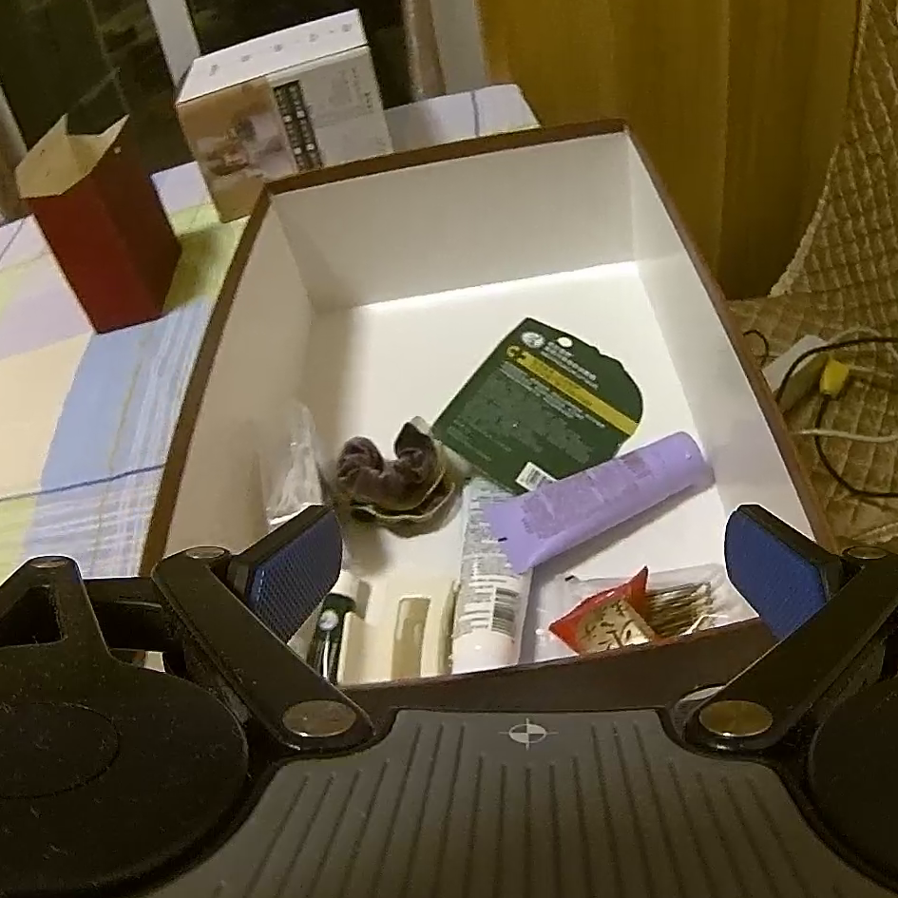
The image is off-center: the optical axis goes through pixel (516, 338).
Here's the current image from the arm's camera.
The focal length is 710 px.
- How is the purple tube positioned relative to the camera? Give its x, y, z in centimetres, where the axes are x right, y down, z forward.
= (2.6, 7.9, 33.9)
